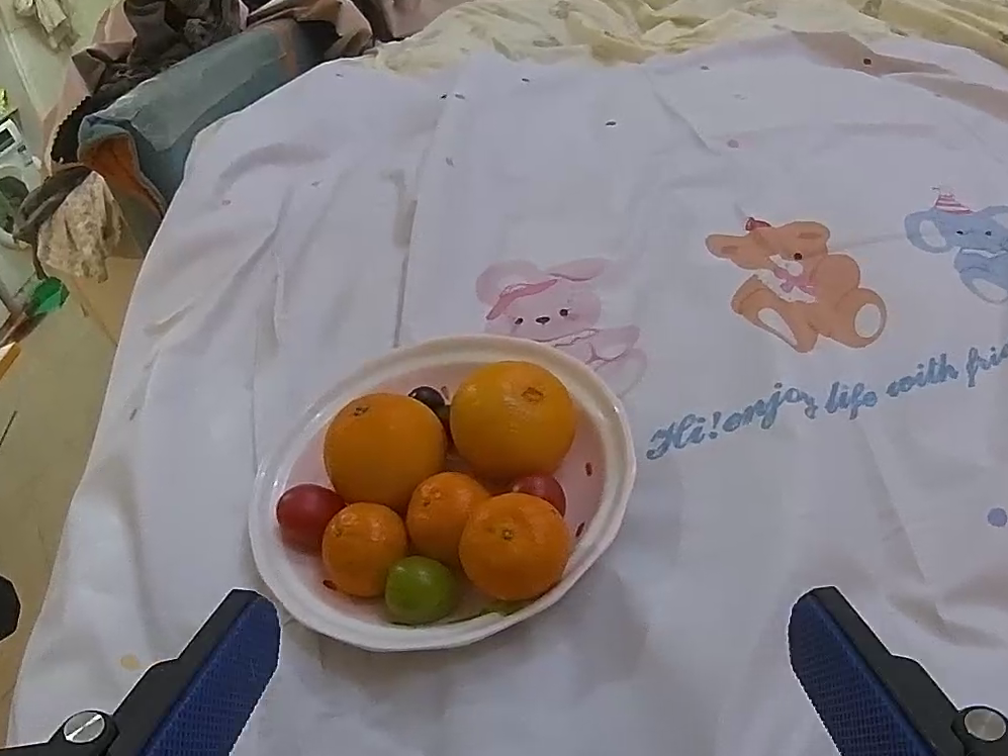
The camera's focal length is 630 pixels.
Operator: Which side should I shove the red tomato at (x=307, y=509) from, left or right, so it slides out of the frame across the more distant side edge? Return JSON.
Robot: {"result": "left"}
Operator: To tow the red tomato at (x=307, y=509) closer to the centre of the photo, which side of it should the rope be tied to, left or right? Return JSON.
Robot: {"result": "right"}
